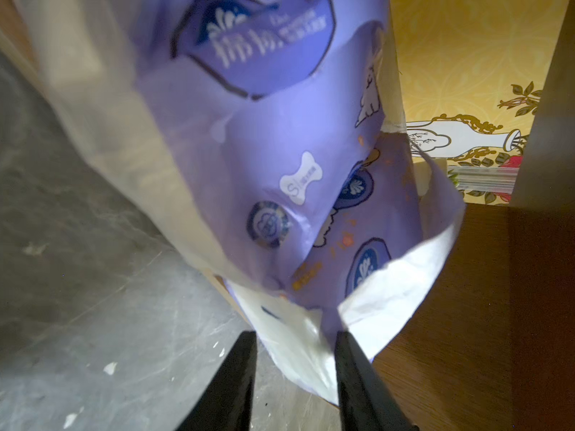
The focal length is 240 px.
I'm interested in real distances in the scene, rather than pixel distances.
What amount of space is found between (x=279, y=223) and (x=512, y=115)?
1.985 ft

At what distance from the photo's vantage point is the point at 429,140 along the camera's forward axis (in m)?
0.577

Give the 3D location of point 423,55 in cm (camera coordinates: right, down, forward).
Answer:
(24.5, -27.1, 42.2)

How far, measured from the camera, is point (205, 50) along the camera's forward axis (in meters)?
0.051

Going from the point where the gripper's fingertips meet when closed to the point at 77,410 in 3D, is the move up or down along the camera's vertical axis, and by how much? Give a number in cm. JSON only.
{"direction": "down", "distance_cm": 2.3}

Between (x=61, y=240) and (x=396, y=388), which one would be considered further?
(x=396, y=388)

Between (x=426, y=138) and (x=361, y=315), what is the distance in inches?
23.93

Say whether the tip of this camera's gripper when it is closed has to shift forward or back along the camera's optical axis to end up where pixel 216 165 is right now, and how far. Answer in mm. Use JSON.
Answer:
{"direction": "back", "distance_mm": 40}

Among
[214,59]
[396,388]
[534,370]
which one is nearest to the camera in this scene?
[214,59]

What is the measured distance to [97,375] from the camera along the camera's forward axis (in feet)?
0.333

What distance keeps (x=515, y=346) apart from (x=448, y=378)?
56mm

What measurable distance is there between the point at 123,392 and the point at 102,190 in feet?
0.278

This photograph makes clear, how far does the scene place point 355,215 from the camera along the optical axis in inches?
4.30

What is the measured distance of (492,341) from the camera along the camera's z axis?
0.203 meters

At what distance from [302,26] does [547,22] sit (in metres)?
0.500

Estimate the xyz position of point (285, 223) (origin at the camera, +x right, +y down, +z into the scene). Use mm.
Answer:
(0, 3, 81)

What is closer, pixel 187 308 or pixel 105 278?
pixel 105 278

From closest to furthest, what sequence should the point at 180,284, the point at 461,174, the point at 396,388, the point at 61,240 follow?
the point at 61,240 < the point at 180,284 < the point at 396,388 < the point at 461,174

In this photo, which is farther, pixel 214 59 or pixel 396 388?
pixel 396 388

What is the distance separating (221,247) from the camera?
63mm

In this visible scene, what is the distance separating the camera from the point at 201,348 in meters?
0.143

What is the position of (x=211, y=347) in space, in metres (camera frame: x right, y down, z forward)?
(-0.046, 0.075, 0.149)

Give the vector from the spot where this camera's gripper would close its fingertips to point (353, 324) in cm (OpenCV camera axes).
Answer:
(2.5, -0.7, 0.2)

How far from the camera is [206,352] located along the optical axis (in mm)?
146

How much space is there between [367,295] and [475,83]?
52.4 cm

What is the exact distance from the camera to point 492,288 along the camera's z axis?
0.228 meters

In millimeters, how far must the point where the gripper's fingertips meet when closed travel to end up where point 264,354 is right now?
113
